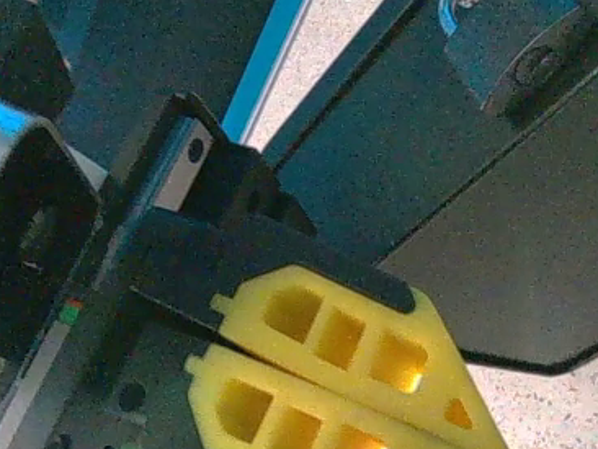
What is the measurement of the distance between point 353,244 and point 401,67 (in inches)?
2.37

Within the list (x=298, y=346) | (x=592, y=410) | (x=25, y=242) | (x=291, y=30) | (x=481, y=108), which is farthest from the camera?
(x=291, y=30)

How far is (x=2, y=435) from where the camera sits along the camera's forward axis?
12.5 centimetres

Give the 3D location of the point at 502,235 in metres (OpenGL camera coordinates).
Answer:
(0.064, -0.004, -0.201)

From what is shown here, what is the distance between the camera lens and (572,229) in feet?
0.681

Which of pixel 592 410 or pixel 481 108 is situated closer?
pixel 481 108

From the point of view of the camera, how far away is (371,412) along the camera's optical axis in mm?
120

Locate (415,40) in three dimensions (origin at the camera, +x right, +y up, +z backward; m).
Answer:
(0.038, 0.059, -0.214)

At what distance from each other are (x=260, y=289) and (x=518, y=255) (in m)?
0.117

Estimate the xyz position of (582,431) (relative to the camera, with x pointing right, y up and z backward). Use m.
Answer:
(0.141, -0.103, -0.308)

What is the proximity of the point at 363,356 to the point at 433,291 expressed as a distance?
0.100m

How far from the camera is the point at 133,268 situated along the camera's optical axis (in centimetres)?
13.1

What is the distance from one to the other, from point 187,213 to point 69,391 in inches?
2.22

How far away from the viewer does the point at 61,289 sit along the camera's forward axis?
13.0 centimetres

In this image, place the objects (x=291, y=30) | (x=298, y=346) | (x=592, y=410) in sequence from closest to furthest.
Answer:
(x=298, y=346), (x=592, y=410), (x=291, y=30)

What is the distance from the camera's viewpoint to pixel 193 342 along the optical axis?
12.6 centimetres

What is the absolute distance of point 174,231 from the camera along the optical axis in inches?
5.25

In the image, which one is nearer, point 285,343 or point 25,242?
point 25,242

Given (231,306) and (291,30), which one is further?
(291,30)

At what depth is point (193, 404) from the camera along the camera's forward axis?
121mm

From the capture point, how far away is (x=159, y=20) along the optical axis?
27.63 inches

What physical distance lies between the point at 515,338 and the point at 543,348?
0.027 m

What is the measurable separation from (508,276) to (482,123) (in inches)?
2.57
